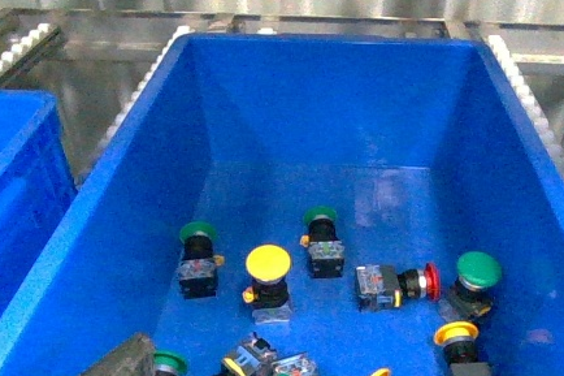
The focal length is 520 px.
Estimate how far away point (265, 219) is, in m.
0.612
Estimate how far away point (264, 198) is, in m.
0.645
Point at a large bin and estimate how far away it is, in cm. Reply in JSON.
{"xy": [250, 130], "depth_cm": 67.3}
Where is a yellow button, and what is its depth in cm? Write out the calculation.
Pixel: (269, 260)
Opposite edges: (246, 263), (290, 263)
Apparent span = 290 - 246 = 44 px
Real span: about 4.1 cm
Depth = focal length * real span / apparent span = 520 * 4.1 / 44 = 48.5 cm
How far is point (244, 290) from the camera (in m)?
0.512
